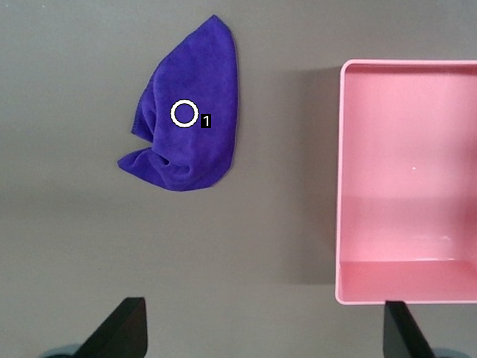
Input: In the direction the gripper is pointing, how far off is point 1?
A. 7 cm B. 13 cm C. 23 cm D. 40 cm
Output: D
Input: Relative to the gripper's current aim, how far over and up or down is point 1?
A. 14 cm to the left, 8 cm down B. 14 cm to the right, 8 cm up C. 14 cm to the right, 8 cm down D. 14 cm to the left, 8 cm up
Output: D
